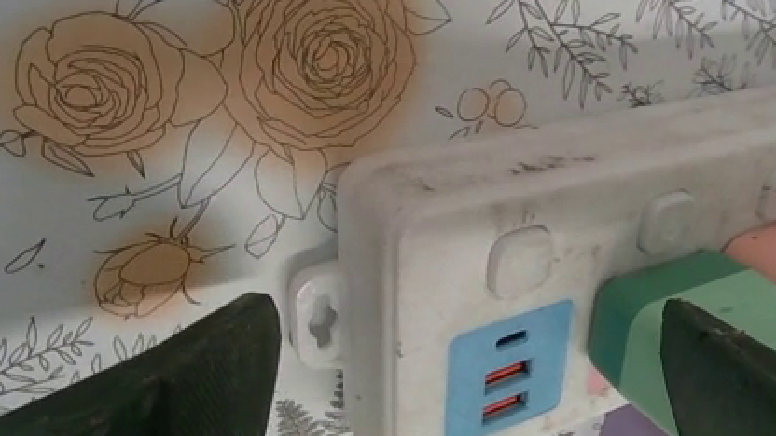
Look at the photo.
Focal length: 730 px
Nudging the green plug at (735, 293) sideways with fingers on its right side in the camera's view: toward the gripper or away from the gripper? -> Toward the gripper.
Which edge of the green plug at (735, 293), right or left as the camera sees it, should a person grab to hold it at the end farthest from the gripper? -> Right.
